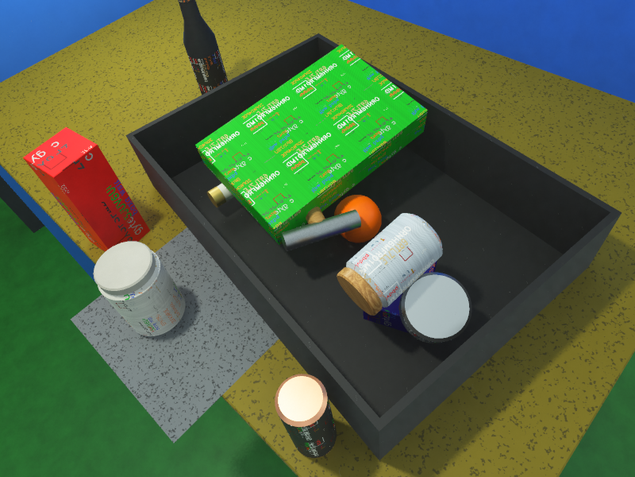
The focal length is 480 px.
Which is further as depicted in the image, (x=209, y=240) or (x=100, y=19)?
(x=100, y=19)

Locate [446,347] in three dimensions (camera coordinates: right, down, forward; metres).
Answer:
(0.169, 0.142, 0.632)

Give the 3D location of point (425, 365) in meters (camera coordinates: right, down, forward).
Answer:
(0.138, 0.163, 0.620)

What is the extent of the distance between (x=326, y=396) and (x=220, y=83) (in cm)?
69.2

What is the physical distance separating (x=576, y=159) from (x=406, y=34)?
1.601ft

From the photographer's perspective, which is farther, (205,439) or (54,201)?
(205,439)

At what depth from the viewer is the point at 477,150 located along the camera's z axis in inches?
28.36

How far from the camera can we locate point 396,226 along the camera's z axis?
576 mm

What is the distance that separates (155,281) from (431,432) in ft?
1.269

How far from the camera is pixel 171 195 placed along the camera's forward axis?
0.746m

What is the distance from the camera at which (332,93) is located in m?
0.736

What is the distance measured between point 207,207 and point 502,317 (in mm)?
513

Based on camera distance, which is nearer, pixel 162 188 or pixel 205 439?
pixel 162 188

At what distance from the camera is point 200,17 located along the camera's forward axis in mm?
866

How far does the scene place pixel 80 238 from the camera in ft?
2.684

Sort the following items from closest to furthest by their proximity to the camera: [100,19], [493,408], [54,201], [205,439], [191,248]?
[493,408]
[191,248]
[54,201]
[100,19]
[205,439]

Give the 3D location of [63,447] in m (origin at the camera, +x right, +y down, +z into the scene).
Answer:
(-0.813, 0.668, 1.542)

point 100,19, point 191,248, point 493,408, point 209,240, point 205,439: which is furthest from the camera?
point 205,439

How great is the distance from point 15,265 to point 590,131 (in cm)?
212.4

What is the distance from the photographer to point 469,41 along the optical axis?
3.397 feet

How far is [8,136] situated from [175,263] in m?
0.552

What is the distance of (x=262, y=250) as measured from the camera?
0.758 m

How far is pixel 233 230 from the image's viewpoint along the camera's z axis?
0.789 metres
